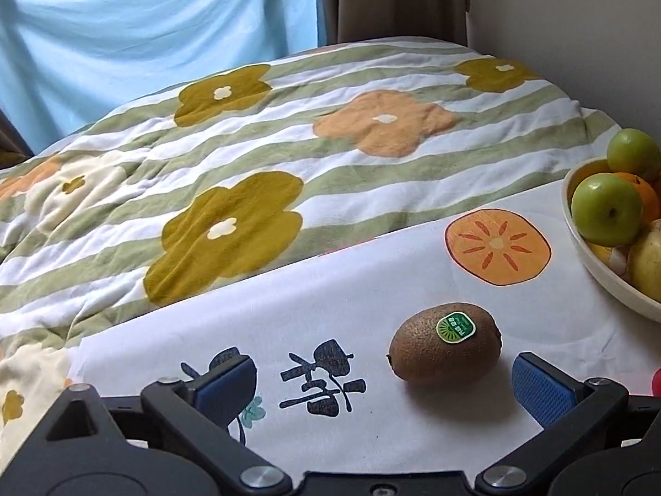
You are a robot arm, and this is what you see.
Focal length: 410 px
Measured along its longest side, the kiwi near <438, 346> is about 6.3 cm.
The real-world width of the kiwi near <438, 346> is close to 4.5 cm.
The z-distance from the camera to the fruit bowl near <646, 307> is 23.4 cm.
